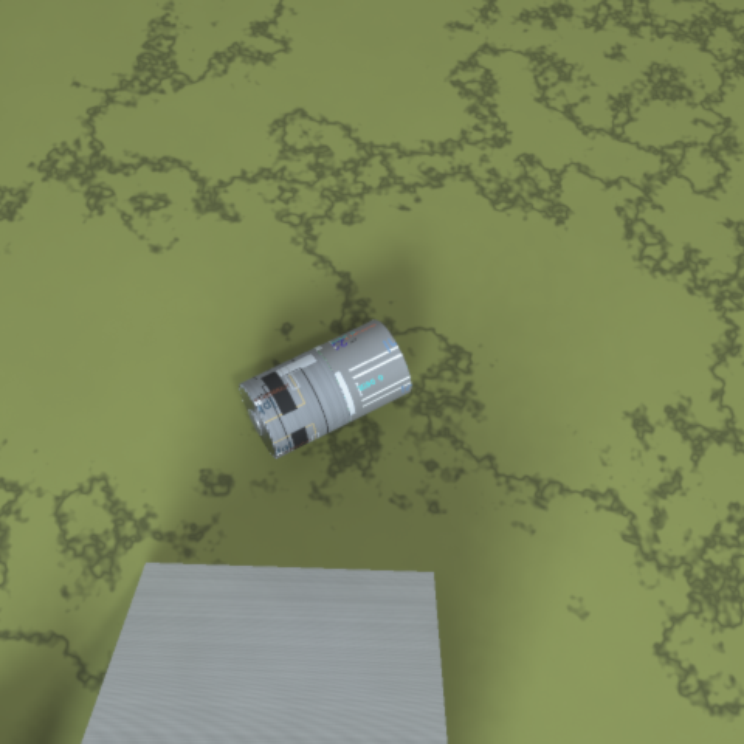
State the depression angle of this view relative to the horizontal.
64 deg
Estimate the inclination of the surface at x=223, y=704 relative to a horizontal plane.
42 deg
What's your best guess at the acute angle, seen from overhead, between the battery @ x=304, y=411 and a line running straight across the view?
29 deg
